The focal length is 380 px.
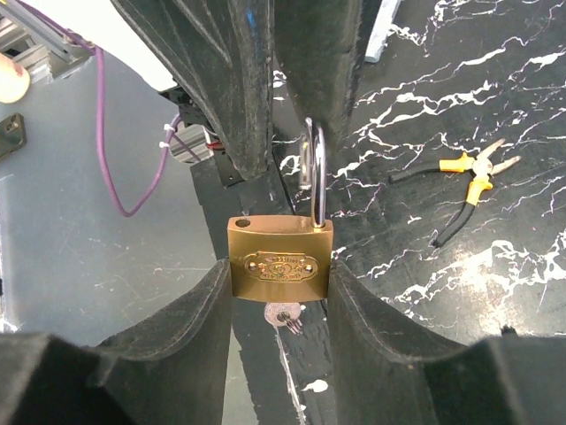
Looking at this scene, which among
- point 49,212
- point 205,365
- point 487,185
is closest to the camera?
point 205,365

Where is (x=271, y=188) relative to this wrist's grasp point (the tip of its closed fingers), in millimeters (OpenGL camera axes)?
(-8, 52, -370)

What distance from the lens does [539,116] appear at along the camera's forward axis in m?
0.433

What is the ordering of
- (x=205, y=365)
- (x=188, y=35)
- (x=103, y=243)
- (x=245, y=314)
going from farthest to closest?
(x=103, y=243) → (x=245, y=314) → (x=188, y=35) → (x=205, y=365)

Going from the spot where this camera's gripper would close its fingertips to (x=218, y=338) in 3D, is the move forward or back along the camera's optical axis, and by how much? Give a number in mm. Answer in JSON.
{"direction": "back", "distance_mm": 50}

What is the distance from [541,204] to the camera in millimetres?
411

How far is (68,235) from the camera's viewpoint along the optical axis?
24.00 inches

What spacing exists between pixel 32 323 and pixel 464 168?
65.4 cm

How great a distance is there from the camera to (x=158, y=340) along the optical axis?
72 millimetres

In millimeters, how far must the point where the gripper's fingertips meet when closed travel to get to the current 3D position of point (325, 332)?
331

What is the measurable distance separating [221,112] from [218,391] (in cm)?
8.2

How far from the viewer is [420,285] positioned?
1.408 feet

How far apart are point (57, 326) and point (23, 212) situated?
0.216m

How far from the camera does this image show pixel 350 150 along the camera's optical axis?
1.623ft

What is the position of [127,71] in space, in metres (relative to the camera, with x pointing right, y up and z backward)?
(-0.265, 0.241, -0.655)

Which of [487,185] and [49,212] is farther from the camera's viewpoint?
[49,212]

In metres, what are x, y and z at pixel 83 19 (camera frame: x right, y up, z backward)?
(-0.184, 0.177, -0.353)

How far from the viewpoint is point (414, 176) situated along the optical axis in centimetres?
46.0

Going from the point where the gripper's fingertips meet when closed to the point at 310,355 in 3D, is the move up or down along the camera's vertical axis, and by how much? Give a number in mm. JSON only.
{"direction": "down", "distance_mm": 149}

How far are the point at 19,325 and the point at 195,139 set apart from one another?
1.321 feet

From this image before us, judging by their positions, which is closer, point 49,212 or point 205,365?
point 205,365

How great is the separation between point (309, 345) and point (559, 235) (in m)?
0.298

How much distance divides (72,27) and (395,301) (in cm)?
43.7

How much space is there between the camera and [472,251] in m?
0.421

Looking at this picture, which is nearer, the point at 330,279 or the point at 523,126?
the point at 330,279

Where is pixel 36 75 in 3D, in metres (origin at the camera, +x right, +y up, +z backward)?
(-0.469, 0.260, -0.730)

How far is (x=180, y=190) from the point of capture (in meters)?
0.561
